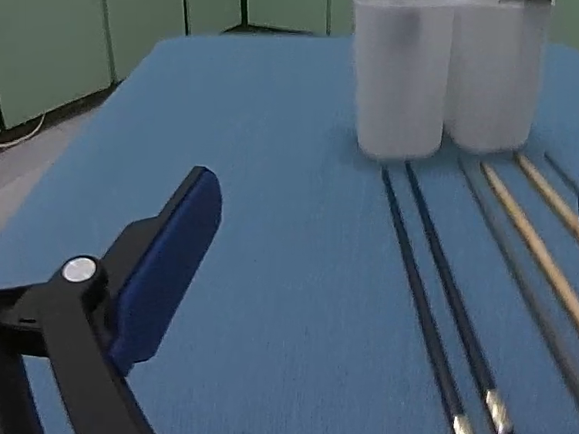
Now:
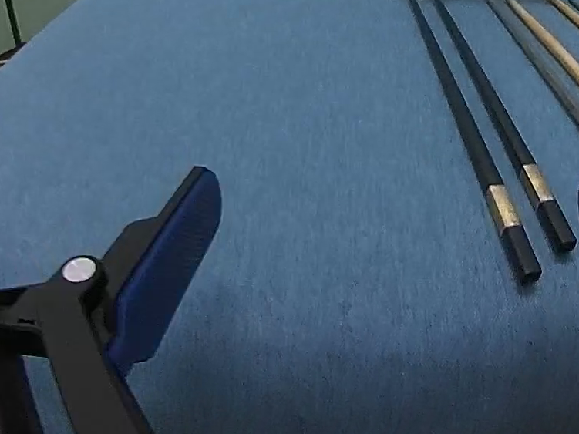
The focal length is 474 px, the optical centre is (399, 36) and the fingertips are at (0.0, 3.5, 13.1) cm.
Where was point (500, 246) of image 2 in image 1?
out of view
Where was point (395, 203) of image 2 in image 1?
[362, 429]
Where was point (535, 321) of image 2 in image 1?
out of view
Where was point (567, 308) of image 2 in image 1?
out of view
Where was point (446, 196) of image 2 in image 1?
[411, 421]
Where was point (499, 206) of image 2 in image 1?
out of view
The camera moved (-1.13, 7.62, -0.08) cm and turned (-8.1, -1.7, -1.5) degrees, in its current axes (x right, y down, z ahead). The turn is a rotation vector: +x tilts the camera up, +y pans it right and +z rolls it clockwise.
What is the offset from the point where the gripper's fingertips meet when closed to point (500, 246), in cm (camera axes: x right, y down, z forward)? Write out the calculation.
Match in image 1: out of view, so can't triangulate
Estimated depth ~ 14.4 cm
Right of the camera ~ 3.4 cm
Down from the camera ~ 7.0 cm
Offset = (right, down, depth) - fingertips = (3.4, 7.0, 14.4) - (0.0, 3.5, 13.1) = (3.4, 3.5, 1.3) cm
Would the fingertips close on that exact spot? no
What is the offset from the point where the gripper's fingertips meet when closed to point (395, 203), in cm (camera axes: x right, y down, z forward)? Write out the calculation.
Match in image 1: (362, 429)
Lens distortion: too large to triangulate
Estimated depth ~ 16.0 cm
Right of the camera ~ -0.1 cm
Down from the camera ~ 5.9 cm
Offset = (right, down, depth) - fingertips = (-0.1, 5.9, 16.0) - (0.0, 3.5, 13.1) = (-0.1, 2.4, 2.9) cm
Would the fingertips close on that exact spot? no
